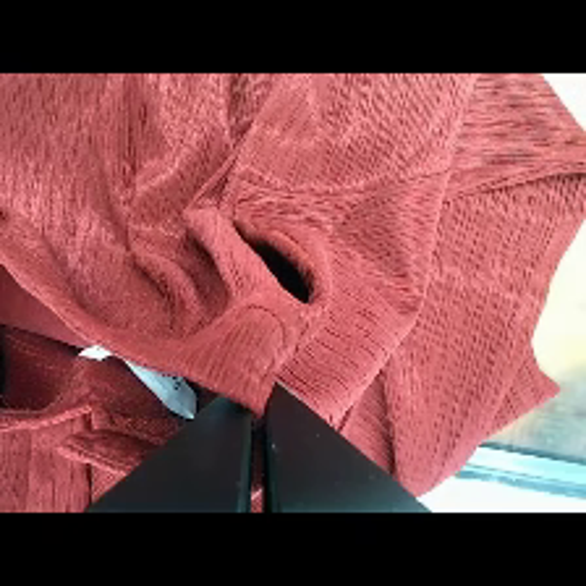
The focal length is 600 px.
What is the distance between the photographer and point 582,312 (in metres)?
0.334

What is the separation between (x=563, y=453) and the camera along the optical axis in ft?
1.183

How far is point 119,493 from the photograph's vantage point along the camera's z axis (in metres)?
0.139

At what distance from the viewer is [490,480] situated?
37.2 cm

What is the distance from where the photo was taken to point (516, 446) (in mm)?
365

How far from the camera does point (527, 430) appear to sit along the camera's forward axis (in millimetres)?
361

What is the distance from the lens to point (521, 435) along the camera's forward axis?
36.3 centimetres

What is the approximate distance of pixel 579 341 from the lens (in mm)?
337

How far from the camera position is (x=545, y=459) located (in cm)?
36.4
